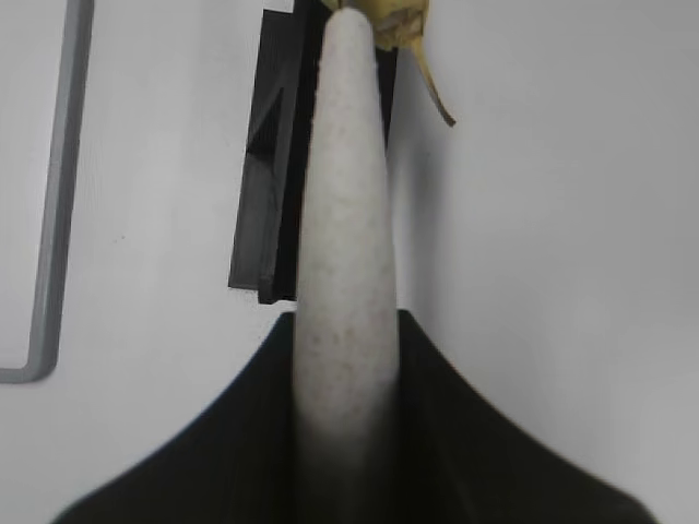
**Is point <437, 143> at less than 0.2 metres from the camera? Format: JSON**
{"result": false}

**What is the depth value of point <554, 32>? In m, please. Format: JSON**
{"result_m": 0.320}

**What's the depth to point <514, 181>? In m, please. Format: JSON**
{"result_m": 0.314}

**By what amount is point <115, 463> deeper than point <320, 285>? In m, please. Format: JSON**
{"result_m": 0.202}

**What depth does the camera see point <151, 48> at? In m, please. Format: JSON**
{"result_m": 0.306}

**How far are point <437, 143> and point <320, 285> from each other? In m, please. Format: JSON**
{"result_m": 0.239}

